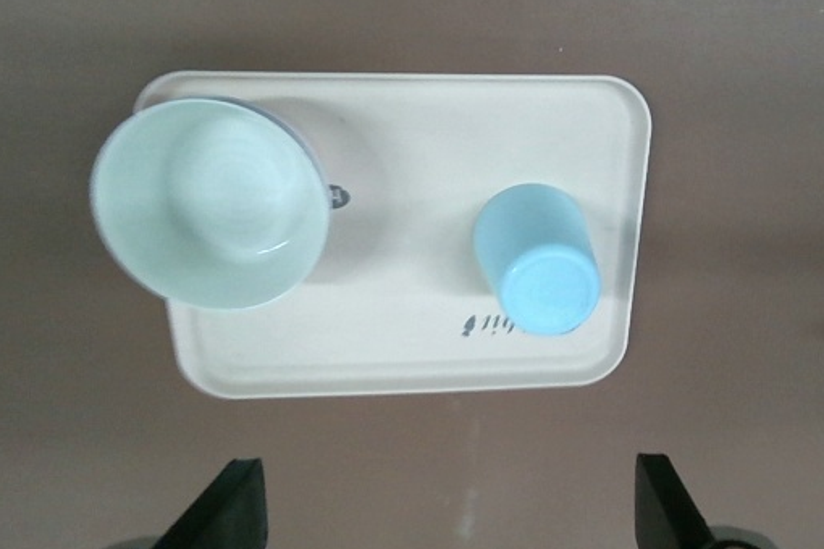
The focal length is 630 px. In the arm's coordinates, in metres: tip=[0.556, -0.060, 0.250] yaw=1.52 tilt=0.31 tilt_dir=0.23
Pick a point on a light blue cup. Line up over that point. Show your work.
Light blue cup: pixel (532, 247)
Going straight down, the gripper lands at: (440, 181)
Gap right in the picture ≈ 0.047 m
Gap up in the picture ≈ -0.015 m
Picture right, in the arm's axes = (cos(yaw), sin(yaw)) = (cos(1.52), sin(1.52)) = (0.051, 0.999)
Picture up, in the arm's axes = (-sin(yaw), cos(yaw)) = (-0.999, 0.051)
Move = gap right * picture right + gap up * picture up = 0.047 * (0.051, 0.999) + (-0.015) * (-0.999, 0.051) = (0.017, 0.046) m
Goal = tip + move = (0.556, -0.060) + (0.017, 0.046) = (0.573, -0.014) m
Distance to move = sqrt(0.017^2 + 0.046^2) = 0.049 m
Lined up already (within 0.02 m)? 0.049 >= 0.02, so no
